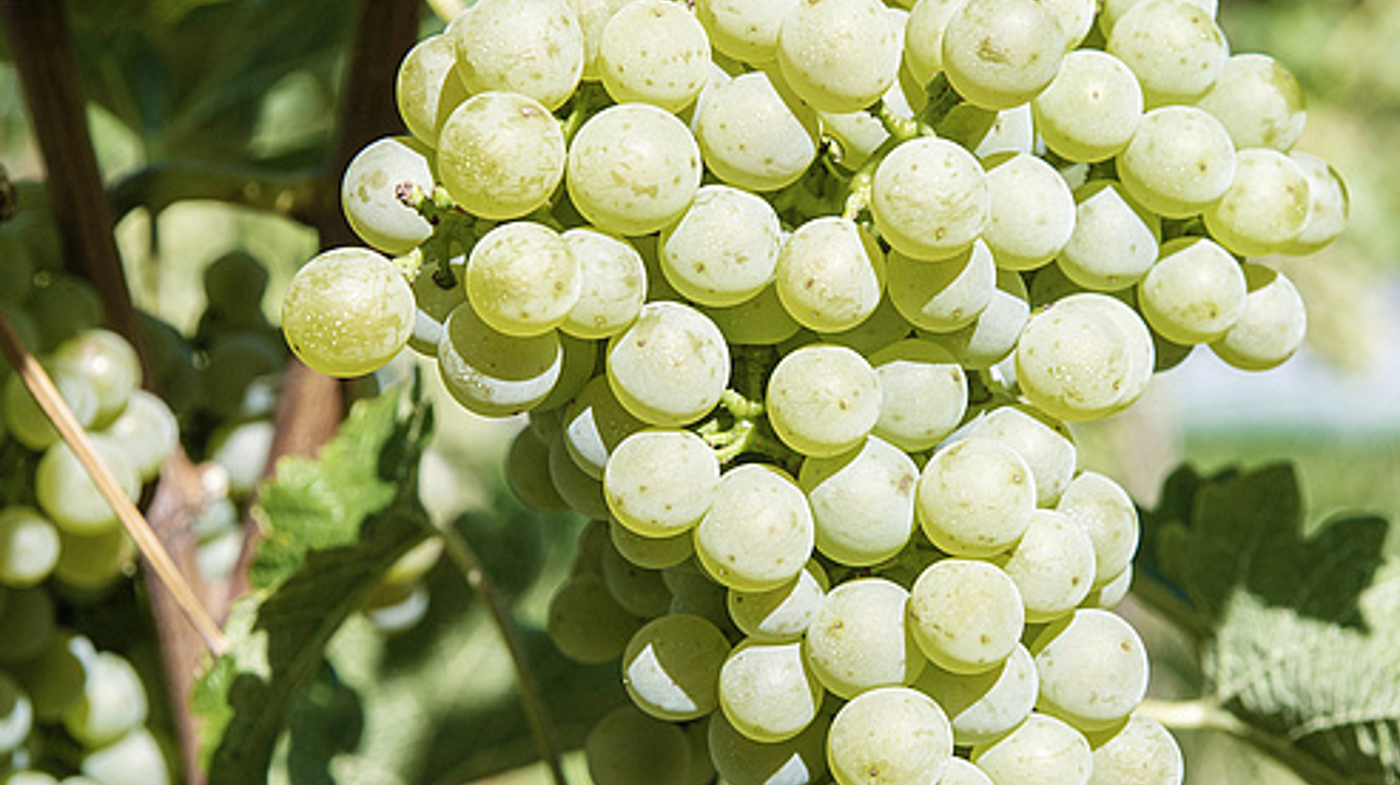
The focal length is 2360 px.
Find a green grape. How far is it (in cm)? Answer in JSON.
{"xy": [1085, 356], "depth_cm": 26.4}
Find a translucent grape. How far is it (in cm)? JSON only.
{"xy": [348, 311], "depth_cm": 24.7}
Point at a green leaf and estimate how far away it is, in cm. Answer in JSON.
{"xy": [308, 584], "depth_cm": 32.2}
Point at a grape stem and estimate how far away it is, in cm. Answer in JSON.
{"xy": [525, 686], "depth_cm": 33.3}
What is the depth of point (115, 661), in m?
0.350
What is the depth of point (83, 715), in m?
0.341
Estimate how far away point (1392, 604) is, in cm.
34.8
